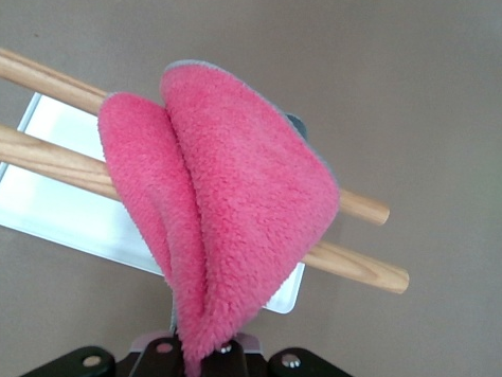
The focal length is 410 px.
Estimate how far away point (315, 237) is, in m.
0.144
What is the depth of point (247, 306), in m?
0.121
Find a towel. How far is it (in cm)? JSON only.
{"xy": [229, 197], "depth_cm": 13.8}
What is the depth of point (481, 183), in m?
0.408
